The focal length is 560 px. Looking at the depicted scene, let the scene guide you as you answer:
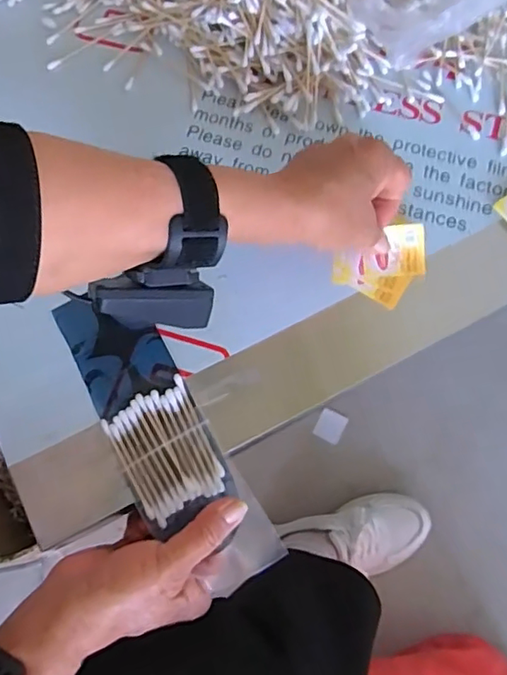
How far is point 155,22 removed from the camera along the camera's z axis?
44.8 centimetres

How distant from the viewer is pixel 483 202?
421mm

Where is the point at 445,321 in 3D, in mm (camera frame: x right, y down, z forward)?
(133, -12, 392)

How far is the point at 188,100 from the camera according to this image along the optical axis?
1.435ft

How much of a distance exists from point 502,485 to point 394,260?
1.919ft

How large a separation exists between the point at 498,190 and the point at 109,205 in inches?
11.99

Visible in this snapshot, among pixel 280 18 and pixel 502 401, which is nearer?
pixel 280 18

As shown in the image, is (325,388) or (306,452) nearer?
(325,388)

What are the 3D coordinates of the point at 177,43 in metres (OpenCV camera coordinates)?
(-0.063, -0.241, 0.449)

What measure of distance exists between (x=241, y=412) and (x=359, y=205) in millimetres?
151

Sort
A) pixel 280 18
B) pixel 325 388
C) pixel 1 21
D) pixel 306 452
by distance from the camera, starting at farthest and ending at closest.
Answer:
1. pixel 306 452
2. pixel 1 21
3. pixel 280 18
4. pixel 325 388

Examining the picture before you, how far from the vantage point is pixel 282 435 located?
795 millimetres

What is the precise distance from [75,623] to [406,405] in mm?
652

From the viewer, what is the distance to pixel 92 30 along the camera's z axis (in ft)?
1.503

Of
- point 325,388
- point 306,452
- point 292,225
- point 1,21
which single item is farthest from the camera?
point 306,452

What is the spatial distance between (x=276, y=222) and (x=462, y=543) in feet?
2.245

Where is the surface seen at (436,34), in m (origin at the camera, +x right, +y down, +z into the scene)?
(0.129, -0.215, 0.395)

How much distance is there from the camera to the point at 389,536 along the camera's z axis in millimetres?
733

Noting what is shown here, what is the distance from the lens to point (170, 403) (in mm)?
366

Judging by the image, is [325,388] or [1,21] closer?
[325,388]

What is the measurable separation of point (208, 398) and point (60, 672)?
0.172m

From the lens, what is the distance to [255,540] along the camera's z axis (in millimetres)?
347

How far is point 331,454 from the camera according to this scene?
2.665 ft
